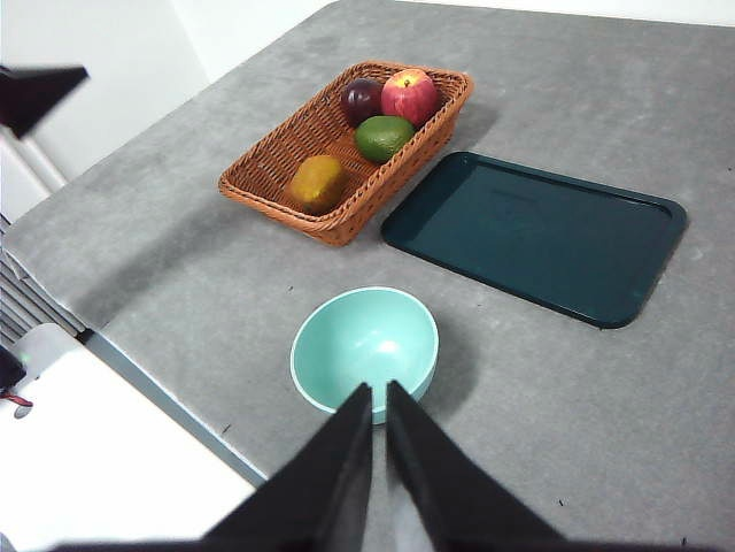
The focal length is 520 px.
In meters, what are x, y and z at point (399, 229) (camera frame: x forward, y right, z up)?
(0.565, 0.024, 0.049)

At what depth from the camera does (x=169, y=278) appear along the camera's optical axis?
1.975ft

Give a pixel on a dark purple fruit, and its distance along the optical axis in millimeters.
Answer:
(362,101), 647 millimeters

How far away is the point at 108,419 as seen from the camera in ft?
1.600

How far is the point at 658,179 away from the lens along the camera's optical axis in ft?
1.738

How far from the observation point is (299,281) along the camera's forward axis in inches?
21.78

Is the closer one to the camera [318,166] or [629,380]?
[629,380]

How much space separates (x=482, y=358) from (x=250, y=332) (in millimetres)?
230

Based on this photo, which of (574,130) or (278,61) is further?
(278,61)

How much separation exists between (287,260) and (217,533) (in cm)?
51.8

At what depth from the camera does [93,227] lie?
2.328ft

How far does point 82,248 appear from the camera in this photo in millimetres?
681

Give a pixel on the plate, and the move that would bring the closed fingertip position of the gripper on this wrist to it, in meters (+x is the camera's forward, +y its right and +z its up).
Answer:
(534,230), offset (0.395, 0.157, 0.074)

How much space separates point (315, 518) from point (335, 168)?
0.541m

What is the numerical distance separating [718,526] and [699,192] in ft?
1.036

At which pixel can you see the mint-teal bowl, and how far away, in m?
[366,342], 0.457 m

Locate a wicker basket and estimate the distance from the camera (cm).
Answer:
(276, 191), 65.2 cm

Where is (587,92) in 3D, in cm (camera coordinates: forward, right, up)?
(65.6, 26.5, 22.9)

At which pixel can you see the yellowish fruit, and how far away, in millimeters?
(318, 179), 575 millimeters

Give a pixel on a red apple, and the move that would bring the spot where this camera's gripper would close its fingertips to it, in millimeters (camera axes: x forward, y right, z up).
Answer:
(410, 94), offset (485, 39, 240)

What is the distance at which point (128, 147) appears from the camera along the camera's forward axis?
841 mm

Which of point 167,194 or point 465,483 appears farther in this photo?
point 167,194

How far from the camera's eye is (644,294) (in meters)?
0.438
